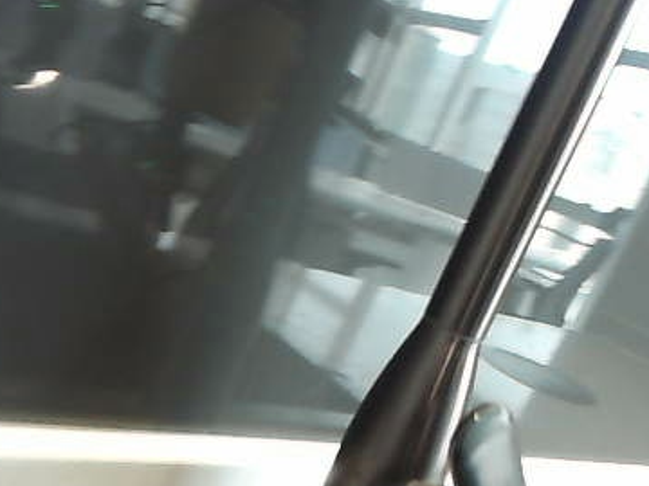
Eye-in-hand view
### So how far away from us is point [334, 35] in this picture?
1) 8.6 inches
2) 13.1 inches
2

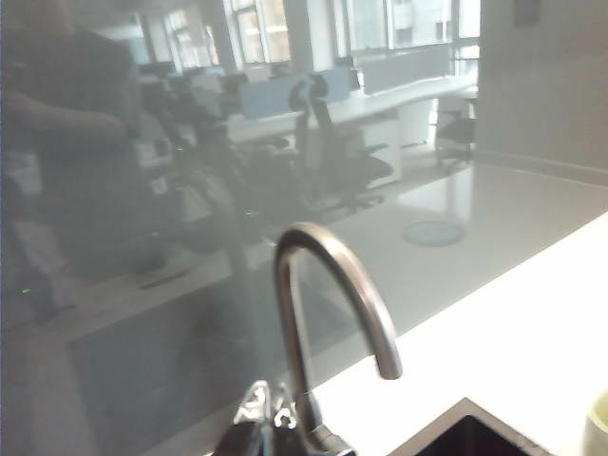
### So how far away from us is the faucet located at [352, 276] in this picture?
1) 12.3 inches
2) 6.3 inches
1

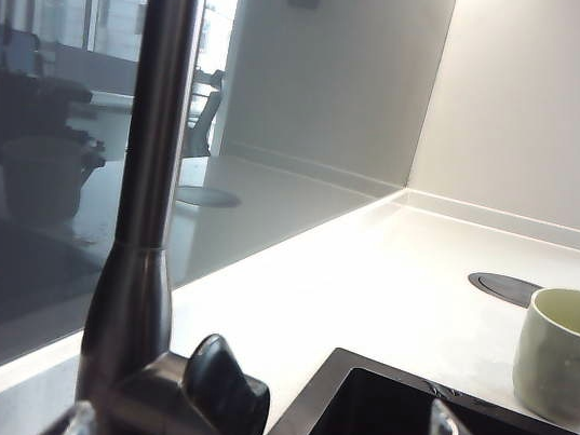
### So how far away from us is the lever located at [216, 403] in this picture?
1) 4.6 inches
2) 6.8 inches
2

